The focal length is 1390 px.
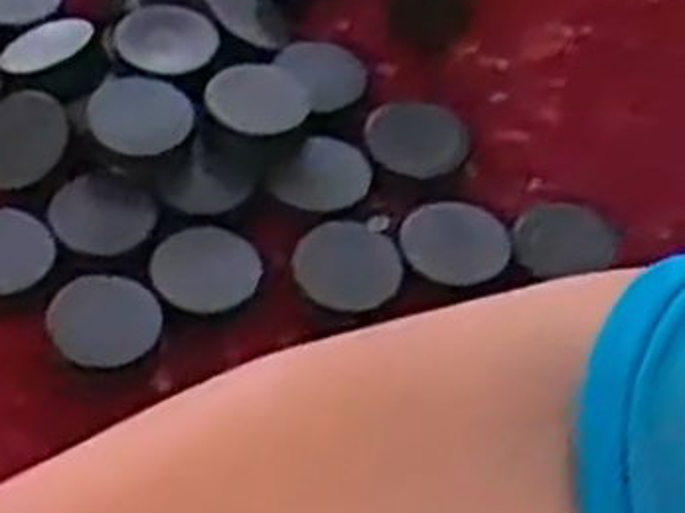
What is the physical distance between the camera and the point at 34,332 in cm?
38.8

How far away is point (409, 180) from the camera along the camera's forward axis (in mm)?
440

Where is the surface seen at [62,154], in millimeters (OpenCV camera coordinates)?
(-85, -31, 421)

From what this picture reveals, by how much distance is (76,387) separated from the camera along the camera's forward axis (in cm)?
38.3

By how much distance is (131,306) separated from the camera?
0.397 m

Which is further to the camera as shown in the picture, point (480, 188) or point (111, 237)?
point (480, 188)

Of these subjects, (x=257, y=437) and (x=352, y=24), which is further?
(x=352, y=24)

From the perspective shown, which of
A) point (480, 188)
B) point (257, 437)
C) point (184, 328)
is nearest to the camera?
point (257, 437)

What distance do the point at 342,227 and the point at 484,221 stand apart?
0.147 feet

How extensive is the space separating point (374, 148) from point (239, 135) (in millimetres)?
43

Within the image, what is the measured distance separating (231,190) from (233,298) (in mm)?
39

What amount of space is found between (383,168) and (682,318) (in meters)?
0.152

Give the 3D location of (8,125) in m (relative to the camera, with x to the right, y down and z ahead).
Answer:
(-0.102, -0.041, 0.425)

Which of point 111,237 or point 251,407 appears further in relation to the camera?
point 111,237

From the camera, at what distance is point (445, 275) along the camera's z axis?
0.423 meters

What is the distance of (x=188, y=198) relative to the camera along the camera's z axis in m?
0.421

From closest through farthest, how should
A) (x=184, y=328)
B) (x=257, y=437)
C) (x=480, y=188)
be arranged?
(x=257, y=437)
(x=184, y=328)
(x=480, y=188)

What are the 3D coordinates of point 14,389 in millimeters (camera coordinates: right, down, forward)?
(-91, 37, 379)

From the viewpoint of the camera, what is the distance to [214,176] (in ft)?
1.396

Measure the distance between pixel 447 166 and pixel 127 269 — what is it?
111mm

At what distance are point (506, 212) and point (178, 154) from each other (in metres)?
0.103

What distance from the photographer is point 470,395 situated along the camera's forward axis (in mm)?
322

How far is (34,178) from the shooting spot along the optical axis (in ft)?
1.380
